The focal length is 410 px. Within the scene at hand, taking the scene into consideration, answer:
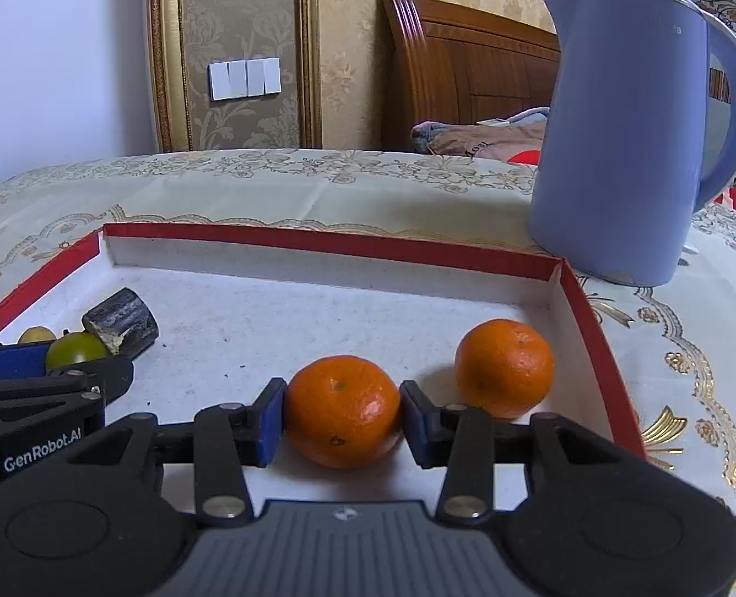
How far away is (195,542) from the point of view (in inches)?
1.89

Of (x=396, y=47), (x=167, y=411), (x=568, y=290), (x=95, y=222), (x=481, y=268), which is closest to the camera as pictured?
(x=167, y=411)

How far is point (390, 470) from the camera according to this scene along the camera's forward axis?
149mm

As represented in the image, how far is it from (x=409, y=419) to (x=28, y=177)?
0.816 meters

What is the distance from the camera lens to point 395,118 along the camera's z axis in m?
1.096

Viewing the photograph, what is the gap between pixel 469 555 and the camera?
4.8 cm

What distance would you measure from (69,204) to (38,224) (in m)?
0.055

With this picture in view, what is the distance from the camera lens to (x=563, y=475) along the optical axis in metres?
0.063

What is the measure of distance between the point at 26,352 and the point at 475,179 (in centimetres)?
45.9

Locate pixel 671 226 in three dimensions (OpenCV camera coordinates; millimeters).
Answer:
(237, -53, 251)

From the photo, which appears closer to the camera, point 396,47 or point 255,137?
point 255,137

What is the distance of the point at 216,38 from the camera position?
0.744m

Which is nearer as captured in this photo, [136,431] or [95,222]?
[136,431]

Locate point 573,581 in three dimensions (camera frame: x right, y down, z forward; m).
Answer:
(0.027, 0.037, 0.039)

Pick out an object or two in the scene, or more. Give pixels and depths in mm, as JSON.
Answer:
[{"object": "tabletop", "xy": [274, 189], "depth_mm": 407}, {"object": "blue kettle", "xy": [626, 139], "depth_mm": 235}, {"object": "tangerine", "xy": [342, 417], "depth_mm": 133}]

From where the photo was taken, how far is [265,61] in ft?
2.742

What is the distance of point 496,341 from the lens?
162 millimetres

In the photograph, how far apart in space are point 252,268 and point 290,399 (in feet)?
0.444
